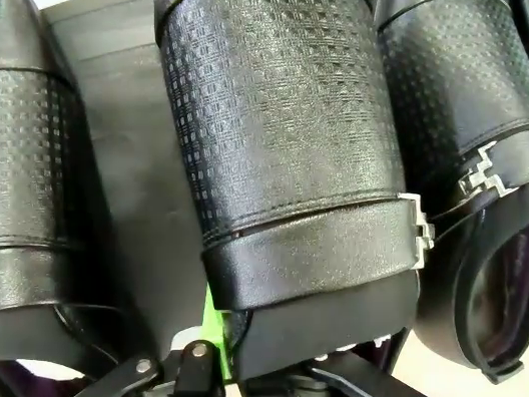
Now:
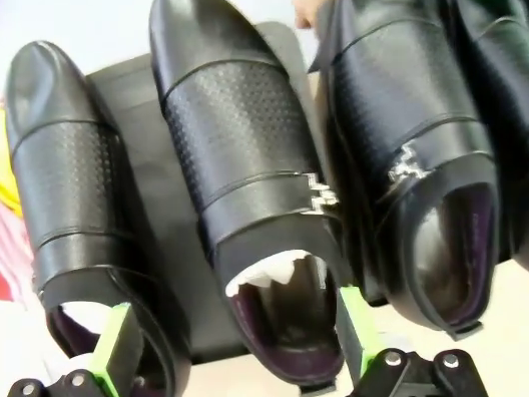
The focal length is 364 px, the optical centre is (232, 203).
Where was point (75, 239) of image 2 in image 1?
[8, 256]
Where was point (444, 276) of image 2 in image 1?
[477, 300]
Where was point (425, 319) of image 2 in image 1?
[462, 357]
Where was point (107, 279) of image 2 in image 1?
[54, 320]
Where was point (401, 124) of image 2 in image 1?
[470, 121]
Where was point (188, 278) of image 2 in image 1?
[162, 291]
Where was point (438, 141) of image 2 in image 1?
[523, 151]
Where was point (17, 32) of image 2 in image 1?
out of view
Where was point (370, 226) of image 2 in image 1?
hidden
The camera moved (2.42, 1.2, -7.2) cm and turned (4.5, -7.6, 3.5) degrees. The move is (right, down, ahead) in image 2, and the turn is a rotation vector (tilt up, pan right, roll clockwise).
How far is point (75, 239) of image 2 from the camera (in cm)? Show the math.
Match in image 1: (8, 256)
Lens distortion: too large to triangulate
Depth ≈ 18.9 cm
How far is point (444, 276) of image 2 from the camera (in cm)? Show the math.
Match in image 1: (477, 300)
Lens distortion: too large to triangulate
Depth ≈ 23.3 cm
